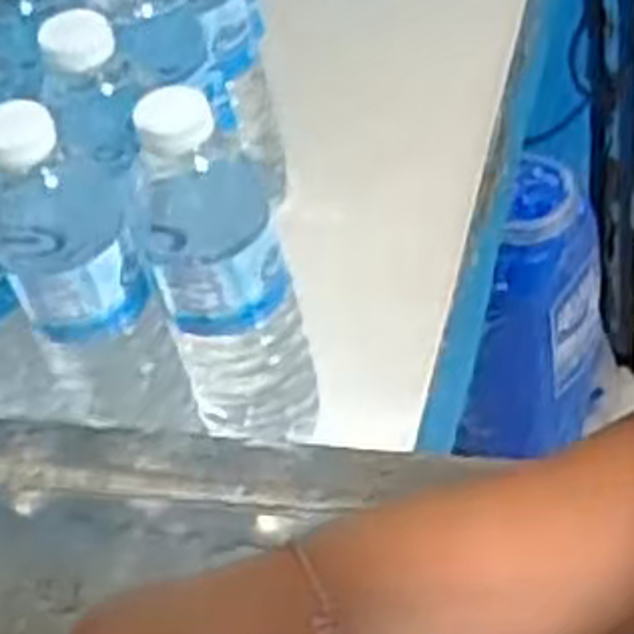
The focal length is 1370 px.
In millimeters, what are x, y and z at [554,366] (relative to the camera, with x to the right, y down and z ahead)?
(269, 55, 1537)

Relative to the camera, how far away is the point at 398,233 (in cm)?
81.6

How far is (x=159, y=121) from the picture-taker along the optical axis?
0.57m

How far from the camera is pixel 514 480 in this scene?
435mm

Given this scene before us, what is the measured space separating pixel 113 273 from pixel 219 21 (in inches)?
7.10

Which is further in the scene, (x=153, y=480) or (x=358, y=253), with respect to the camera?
(x=358, y=253)

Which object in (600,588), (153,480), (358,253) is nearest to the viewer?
(600,588)

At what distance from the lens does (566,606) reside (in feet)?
1.39

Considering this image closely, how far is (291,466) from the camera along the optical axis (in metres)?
0.65

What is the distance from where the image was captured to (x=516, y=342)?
58.91 inches

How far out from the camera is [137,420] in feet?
2.26

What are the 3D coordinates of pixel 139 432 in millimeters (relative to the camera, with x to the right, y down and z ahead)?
(-85, 56, 677)

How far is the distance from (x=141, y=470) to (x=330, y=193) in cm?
24.7

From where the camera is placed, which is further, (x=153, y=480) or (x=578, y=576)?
(x=153, y=480)

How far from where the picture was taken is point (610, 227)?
156.1cm

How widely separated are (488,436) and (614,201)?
1.001 ft

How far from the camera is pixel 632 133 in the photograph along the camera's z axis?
1.50 m

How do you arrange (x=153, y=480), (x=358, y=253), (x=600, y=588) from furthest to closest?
(x=358, y=253) → (x=153, y=480) → (x=600, y=588)

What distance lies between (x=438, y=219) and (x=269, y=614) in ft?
1.45

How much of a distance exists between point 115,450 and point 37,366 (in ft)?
0.20

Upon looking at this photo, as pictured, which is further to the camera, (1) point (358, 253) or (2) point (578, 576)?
(1) point (358, 253)

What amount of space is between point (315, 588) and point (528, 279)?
1.05 m

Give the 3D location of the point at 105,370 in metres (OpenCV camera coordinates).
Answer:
(-0.102, 0.027, 0.689)
